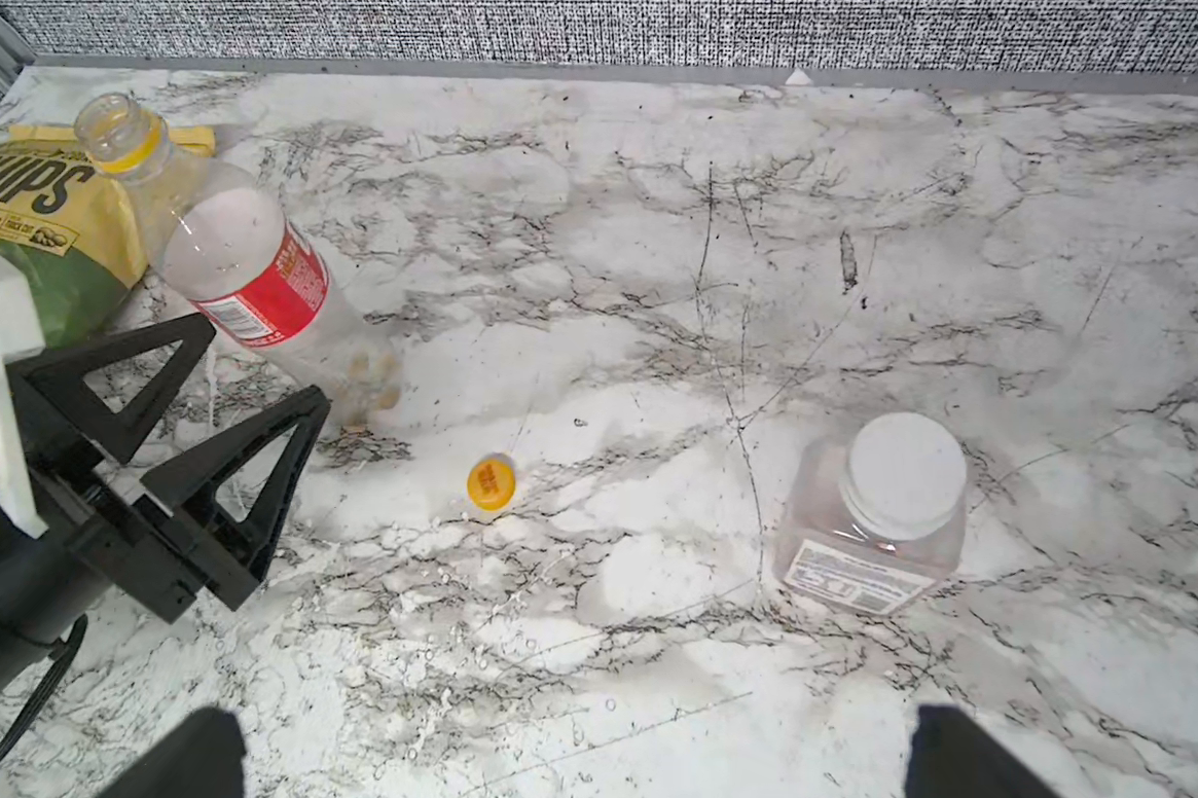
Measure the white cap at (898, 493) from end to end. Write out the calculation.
Physical size: about 4.3 cm
Edges: (884, 536), (925, 416)
Size in pixels = sqrt((925 - 884)^2 + (536 - 416)^2) = 127 px
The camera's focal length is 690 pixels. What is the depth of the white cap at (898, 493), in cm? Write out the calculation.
Depth = focal length * physical size / size in pixels = 690 * 4.3 / 127 = 23.4 cm
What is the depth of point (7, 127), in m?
0.633
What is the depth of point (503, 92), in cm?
58.0
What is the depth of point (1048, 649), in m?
0.350
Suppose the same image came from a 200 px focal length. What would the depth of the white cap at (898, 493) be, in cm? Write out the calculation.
Depth = focal length * physical size / size in pixels = 200 * 4.3 / 127 = 6.8 cm
